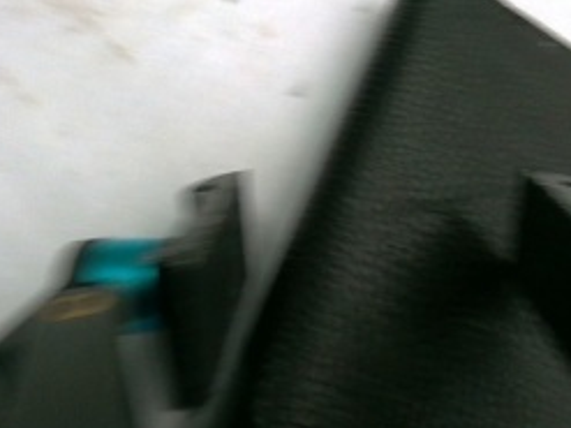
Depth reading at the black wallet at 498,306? 3.4in
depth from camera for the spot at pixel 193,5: 5.2in
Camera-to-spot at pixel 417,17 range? 4.8in
